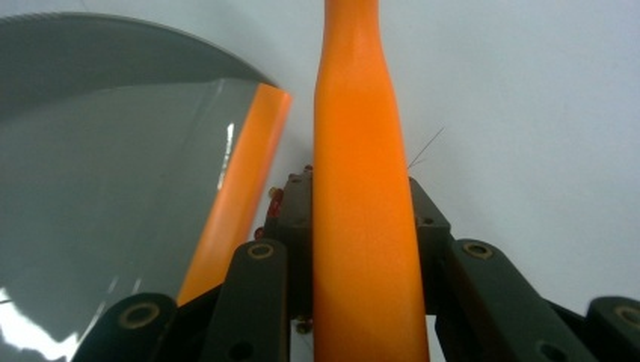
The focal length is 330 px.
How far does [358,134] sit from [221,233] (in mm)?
75

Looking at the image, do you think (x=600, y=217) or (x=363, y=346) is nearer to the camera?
(x=363, y=346)

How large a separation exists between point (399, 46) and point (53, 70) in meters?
0.182

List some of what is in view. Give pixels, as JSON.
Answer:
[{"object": "thin hair-like strand", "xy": [426, 148]}]

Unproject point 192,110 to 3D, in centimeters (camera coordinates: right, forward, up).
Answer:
(-6.2, 16.1, 3.4)

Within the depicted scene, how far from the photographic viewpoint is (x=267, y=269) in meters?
0.067

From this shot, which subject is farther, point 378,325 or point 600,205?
point 600,205

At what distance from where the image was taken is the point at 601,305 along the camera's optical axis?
5.8cm

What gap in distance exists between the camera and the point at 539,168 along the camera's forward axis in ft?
0.497

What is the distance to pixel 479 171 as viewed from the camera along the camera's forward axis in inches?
5.92

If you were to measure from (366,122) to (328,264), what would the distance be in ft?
0.124

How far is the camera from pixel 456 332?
67mm

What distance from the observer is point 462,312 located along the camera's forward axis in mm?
65

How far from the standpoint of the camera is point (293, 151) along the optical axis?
0.153 m

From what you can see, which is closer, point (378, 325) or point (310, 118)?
point (378, 325)

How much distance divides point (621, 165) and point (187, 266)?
0.200 metres

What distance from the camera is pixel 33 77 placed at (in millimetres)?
167

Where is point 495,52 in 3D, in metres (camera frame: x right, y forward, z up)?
(0.095, 0.176, 0.069)
